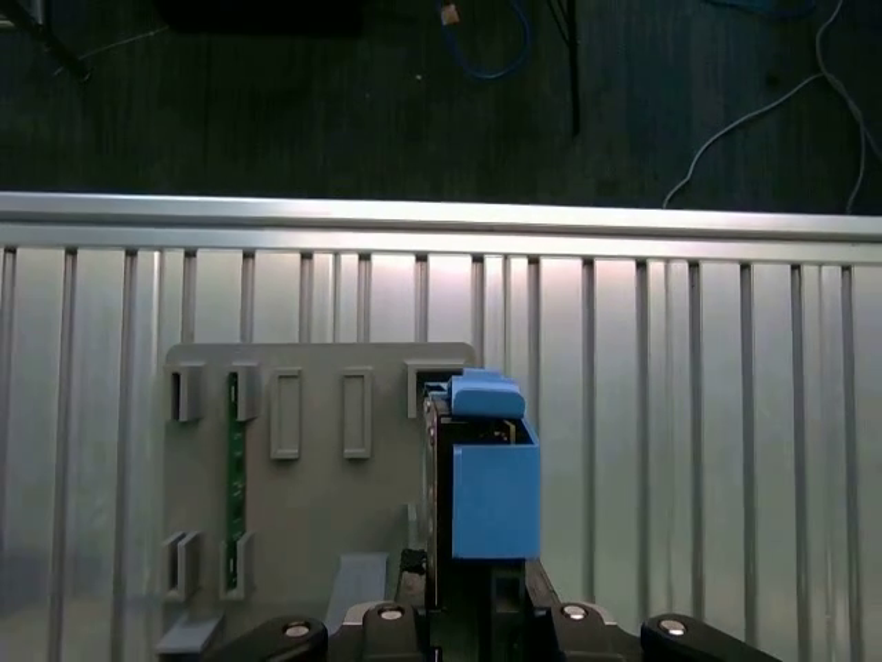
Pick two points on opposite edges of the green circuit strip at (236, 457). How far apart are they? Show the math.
Physical span ~ 13.3 cm
Edges: (236, 374), (236, 586)
Span in pixels = 586 - 374 = 212 px
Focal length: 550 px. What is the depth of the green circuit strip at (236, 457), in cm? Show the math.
Depth = focal length * physical span / span in pixels = 550 * 13.3 / 212 = 34.5 cm
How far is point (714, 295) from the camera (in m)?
0.40
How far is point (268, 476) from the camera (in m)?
0.36
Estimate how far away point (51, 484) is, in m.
0.36
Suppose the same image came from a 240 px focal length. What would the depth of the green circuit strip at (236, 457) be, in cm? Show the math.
Depth = focal length * physical span / span in pixels = 240 * 13.3 / 212 = 15.1 cm
